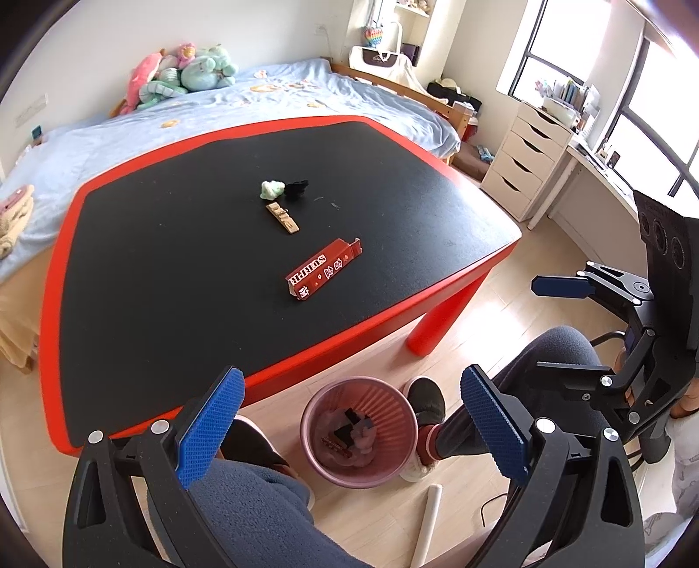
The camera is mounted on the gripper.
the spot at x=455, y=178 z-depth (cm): 45.8
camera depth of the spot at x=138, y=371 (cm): 17.2
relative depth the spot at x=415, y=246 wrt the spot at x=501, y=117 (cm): -123.2
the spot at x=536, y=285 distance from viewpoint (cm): 19.0
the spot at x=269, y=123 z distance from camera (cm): 48.5
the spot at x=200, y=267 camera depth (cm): 24.5
